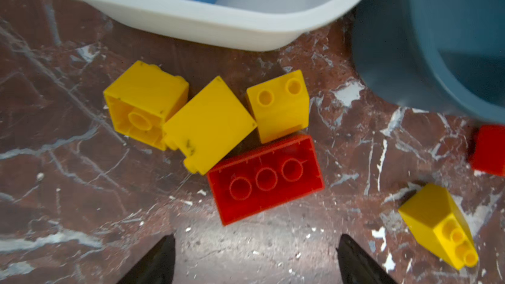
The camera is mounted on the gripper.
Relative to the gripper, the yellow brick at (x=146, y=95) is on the left.
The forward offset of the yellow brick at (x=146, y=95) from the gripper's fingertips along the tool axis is 1.6 inches.
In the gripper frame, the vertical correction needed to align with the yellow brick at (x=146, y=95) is 2.2 inches up.
